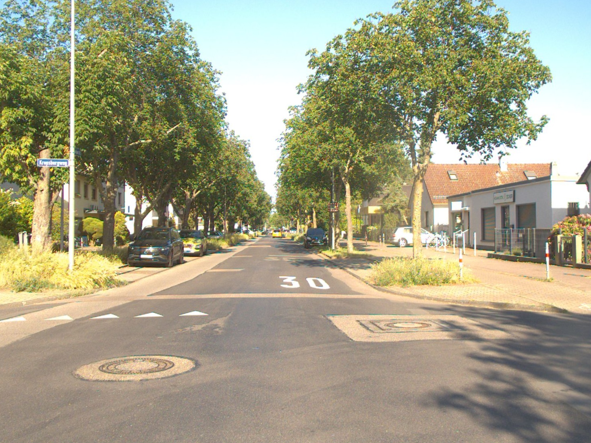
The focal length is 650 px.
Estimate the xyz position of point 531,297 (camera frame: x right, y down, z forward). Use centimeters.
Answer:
(498, 153, 1375)

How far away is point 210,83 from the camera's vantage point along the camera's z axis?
2951 centimetres

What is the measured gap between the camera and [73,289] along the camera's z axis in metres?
16.4

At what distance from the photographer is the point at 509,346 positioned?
822 cm

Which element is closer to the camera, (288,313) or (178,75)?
(288,313)

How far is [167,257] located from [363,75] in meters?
13.1

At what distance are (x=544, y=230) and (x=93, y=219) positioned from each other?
39.4 m

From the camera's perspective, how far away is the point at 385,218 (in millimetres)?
64354

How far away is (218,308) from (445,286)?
666cm

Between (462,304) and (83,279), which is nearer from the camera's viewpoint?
(462,304)

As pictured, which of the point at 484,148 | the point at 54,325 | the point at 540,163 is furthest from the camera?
the point at 540,163

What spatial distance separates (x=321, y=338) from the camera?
8.74 metres

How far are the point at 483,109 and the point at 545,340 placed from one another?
1033 cm

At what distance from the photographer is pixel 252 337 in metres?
8.92

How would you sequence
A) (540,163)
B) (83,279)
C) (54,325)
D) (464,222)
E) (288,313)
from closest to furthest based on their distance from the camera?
(54,325) → (288,313) → (83,279) → (464,222) → (540,163)

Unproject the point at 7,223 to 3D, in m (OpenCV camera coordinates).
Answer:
(-14.30, 0.10, 32.36)

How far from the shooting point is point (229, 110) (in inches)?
1476

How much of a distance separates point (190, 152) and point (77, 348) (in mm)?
26647

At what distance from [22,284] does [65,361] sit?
30.6ft

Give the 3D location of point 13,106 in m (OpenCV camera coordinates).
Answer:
(-8.67, -3.37, 19.96)

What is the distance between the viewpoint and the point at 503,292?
14919 millimetres

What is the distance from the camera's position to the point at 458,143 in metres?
20.3

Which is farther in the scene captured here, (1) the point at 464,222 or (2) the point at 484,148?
(1) the point at 464,222
